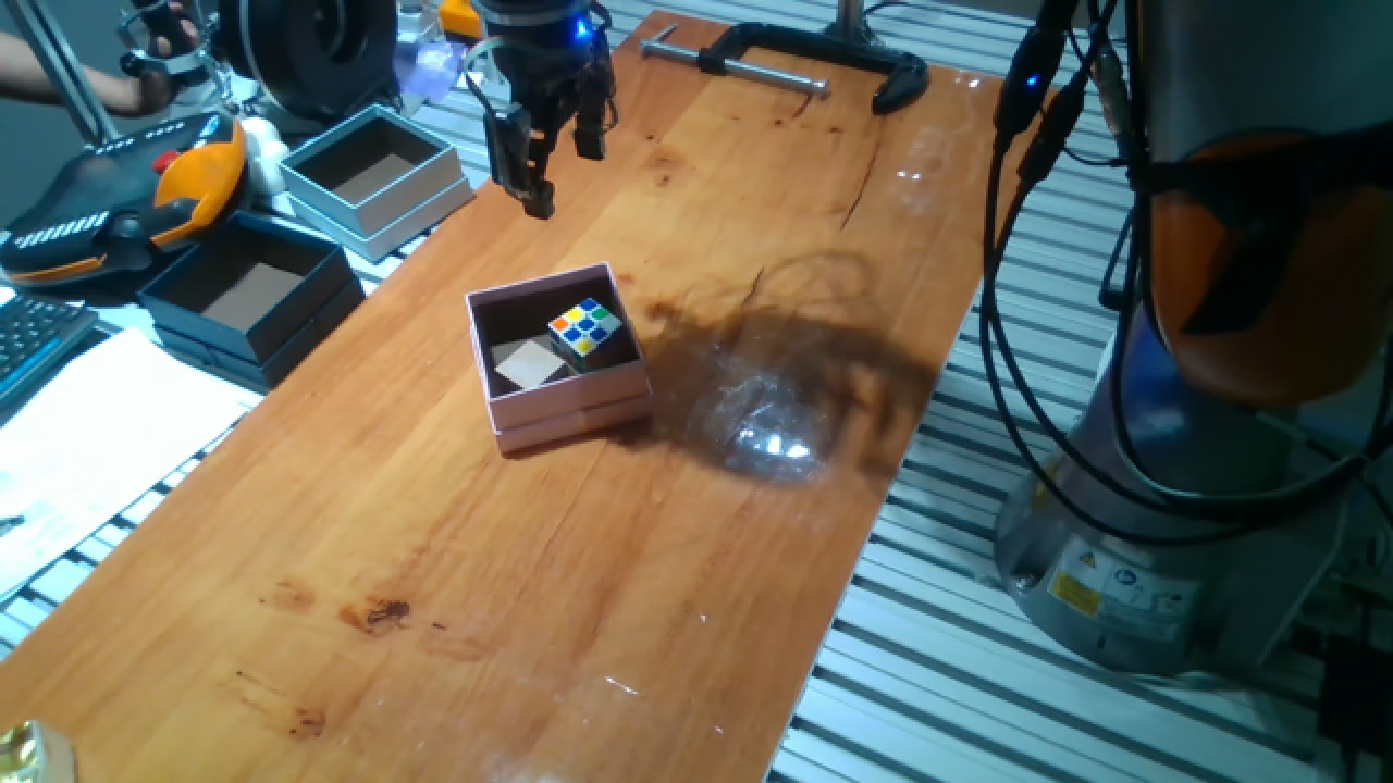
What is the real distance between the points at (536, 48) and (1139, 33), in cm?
39.4
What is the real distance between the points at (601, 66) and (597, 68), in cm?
0.6
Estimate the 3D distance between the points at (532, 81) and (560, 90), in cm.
4.2
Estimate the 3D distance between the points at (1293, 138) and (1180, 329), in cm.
10.3
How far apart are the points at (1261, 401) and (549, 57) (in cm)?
49.8
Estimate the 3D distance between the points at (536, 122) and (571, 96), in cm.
4.5
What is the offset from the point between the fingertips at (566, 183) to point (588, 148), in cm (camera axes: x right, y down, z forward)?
1.6, -3.4, 2.0
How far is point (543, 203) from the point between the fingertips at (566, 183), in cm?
5.2
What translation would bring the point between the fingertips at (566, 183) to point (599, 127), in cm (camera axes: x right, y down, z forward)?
2.7, -4.6, -0.3
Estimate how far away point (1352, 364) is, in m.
0.466
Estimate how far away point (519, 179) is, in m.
0.743
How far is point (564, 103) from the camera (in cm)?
75.2
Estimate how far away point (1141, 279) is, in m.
0.524
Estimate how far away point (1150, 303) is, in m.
0.519
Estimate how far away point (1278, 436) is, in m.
0.499
